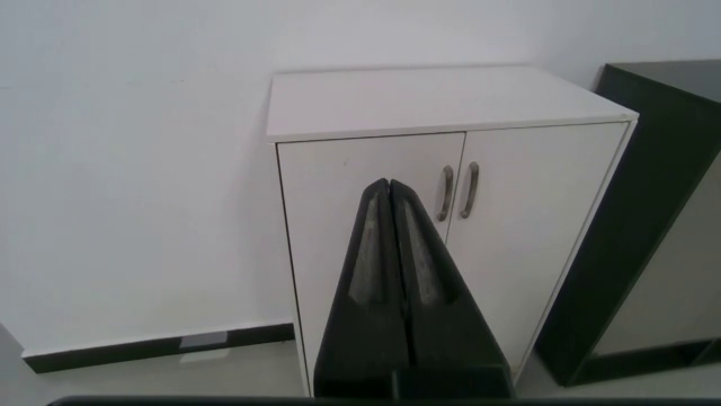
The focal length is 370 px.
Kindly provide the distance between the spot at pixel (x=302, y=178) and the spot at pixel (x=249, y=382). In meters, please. Estimated: 0.760 m.
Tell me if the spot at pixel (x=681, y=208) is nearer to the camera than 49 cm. No.
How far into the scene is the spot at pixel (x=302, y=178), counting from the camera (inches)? The spot at pixel (x=302, y=178) sits about 19.6 in away.
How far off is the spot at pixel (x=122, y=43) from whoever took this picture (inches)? It's roughly 23.8 in from the lens.
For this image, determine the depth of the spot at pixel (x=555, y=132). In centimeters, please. 53.2 cm or so.
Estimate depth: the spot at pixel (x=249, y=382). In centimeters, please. I'd estimate 100.4 cm.
